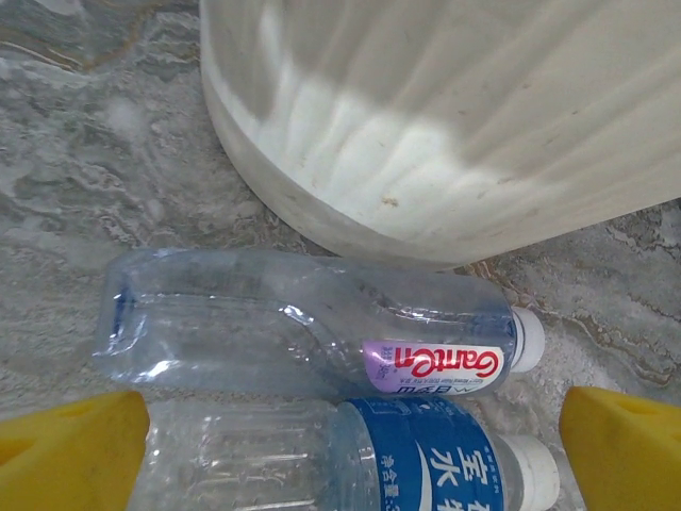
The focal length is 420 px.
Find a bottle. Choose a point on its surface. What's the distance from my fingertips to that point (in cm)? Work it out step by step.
Where the fingertips would meet: at (351, 413), depth ≈ 9.3 cm
Bottle: at (261, 322), depth ≈ 14.3 cm
Ahead = object depth - fingertip depth = 14.3 - 9.3 = 5.0 cm
Right of the fingertips ≈ -3.0 cm
Down from the fingertips ≈ -1.2 cm
Distance = √(ahead² + right² + down²) = √(5.0² + (-3.0)² + (-1.2)²) = 6.0 cm
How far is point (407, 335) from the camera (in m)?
0.156
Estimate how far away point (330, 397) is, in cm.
15.3
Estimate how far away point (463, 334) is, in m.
0.165
